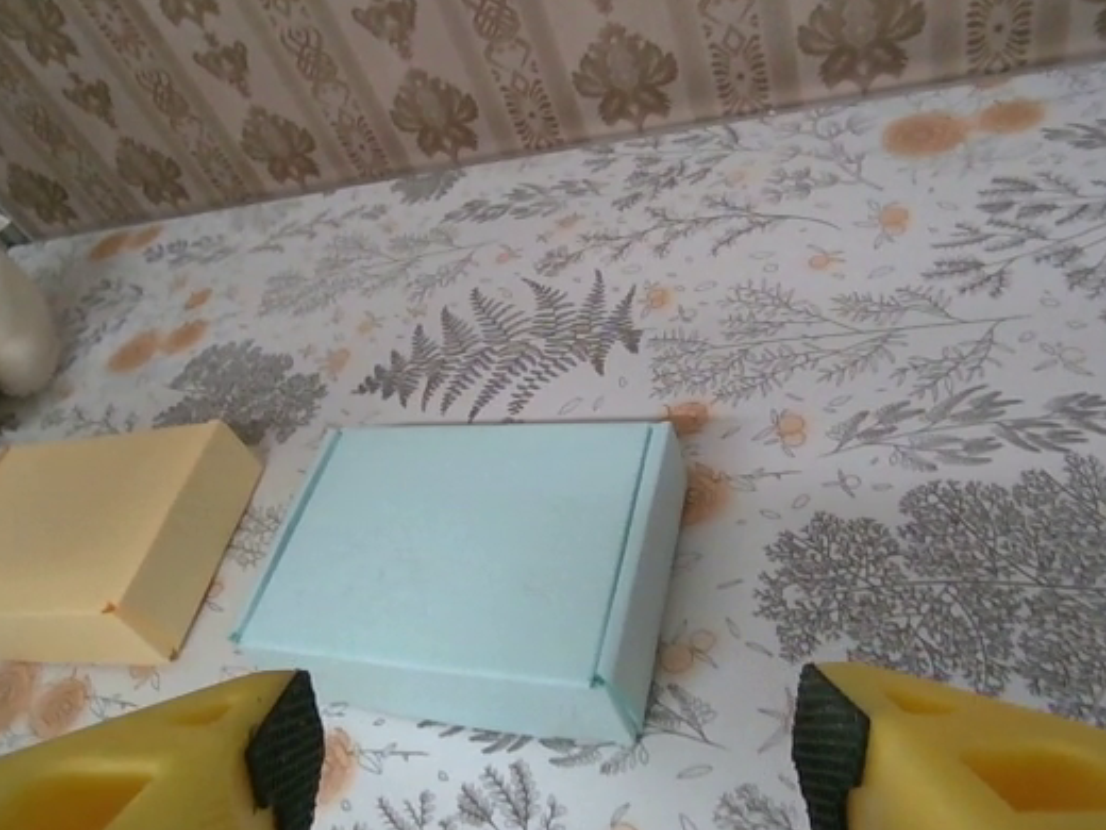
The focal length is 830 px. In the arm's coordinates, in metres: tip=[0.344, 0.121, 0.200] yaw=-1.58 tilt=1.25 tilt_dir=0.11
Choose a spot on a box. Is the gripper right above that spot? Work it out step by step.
Box: pixel (468, 575)
Going straight down, the gripper lands: below the picture
Gap right in the picture ≈ -0.080 m
Gap up in the picture ≈ 0.119 m
Picture right, in the arm's axes = (cos(yaw), sin(yaw)) = (cos(-1.58), sin(-1.58)) = (-0.009, -1.000)
Picture up, in the arm's axes = (-sin(yaw), cos(yaw)) = (1.000, -0.009)
Move = gap right × picture right + gap up × picture up = -0.080 × (-0.009, -1.000) + 0.119 × (1.000, -0.009) = (0.120, 0.079) m
New position = tip + move = (0.344, 0.121) + (0.120, 0.079) = (0.464, 0.200) m
Length of the move = √(0.120² + 0.079²) = 0.144 m
Lined up (within 0.02 m)? 0.144 ≥ 0.02, so no
